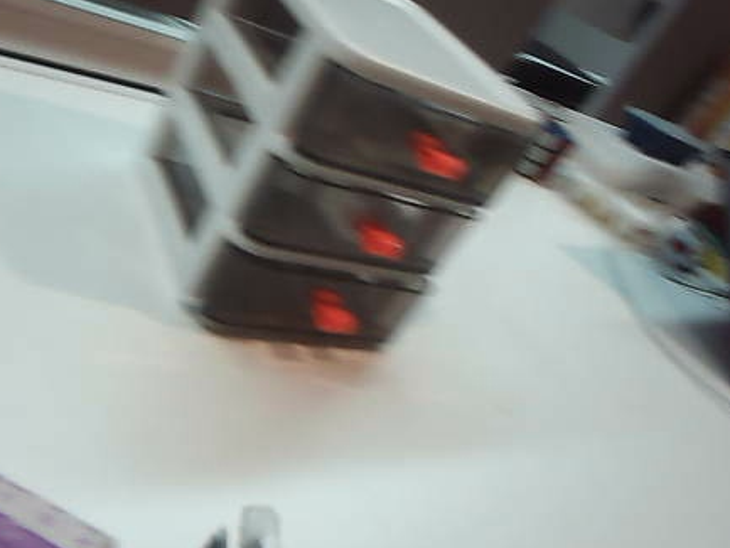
Question: how far away is the spot at pixel x=577, y=267 from the camera in this shot
Answer: 75.3 cm

Question: Order the spot at pixel x=641, y=44 and the drawer located at x=322, y=208 by distance to the camera: which is closest?
Answer: the drawer located at x=322, y=208

Question: What's the length of the vector from the drawer located at x=322, y=208 to the spot at pixel x=346, y=322?
Answer: 7.4 cm

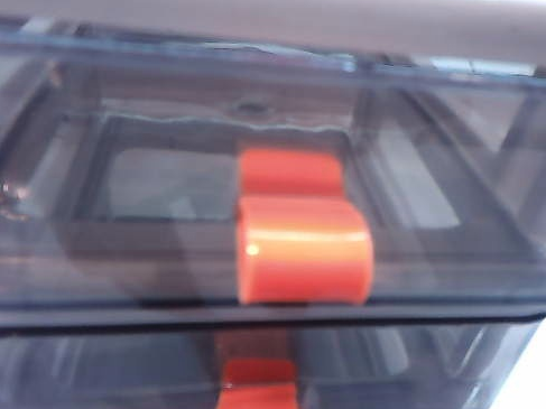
Question: how far away is the drawer located at x=114, y=384 from the camera in this shot
Answer: 11.4 cm

Question: Order the spot at pixel x=165, y=370 and the spot at pixel x=256, y=225 by distance to the camera: which is closest?
Answer: the spot at pixel x=256, y=225

Question: What's the length of the vector from the spot at pixel x=499, y=14 to the drawer located at x=114, y=384?
Answer: 10.4 cm

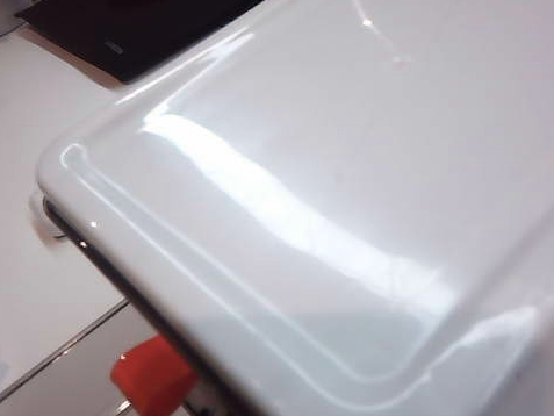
Question: how far away is the spot at pixel x=523, y=263 from the camera in this shot
Answer: 8.4 cm

Question: Order the spot at pixel x=195, y=320 and the spot at pixel x=162, y=29 by distance to the camera: which is closest?
Answer: the spot at pixel x=195, y=320

Question: What's the length of the vector from the spot at pixel x=195, y=320 to the spot at pixel x=546, y=264?
Answer: 5.8 cm

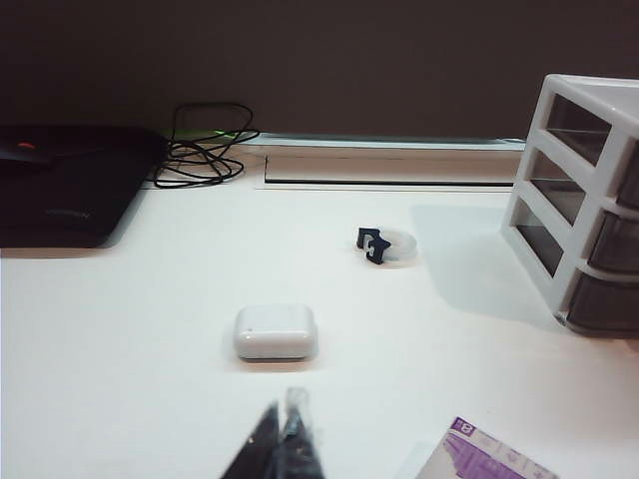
Question: how far away is the small white rounded case located at x=276, y=331 from the camera in this shot
Answer: 30.5 cm

Question: Order the black laptop bag located at x=65, y=185 and the table located at x=130, y=379 by distance to the camera: which is closest?
Answer: the table

Question: What's the length of the vector from the table located at x=130, y=379 to the small white rounded case located at x=276, y=331?
Answer: 9.4 cm

